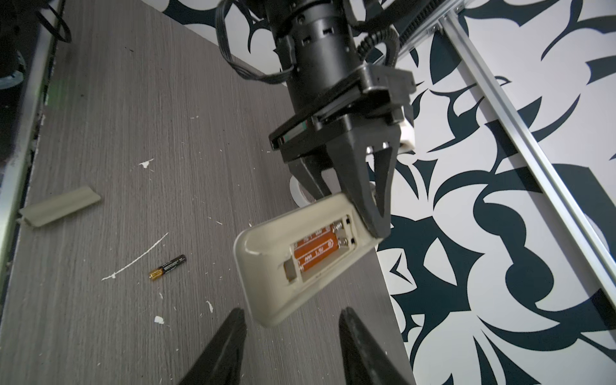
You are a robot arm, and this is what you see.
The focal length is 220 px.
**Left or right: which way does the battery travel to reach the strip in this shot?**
left

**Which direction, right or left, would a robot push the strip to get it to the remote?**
right

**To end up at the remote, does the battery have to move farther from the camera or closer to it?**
closer

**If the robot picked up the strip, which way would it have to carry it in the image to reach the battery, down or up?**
down

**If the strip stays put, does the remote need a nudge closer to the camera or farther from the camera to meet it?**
farther

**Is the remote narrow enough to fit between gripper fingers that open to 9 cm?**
Yep.

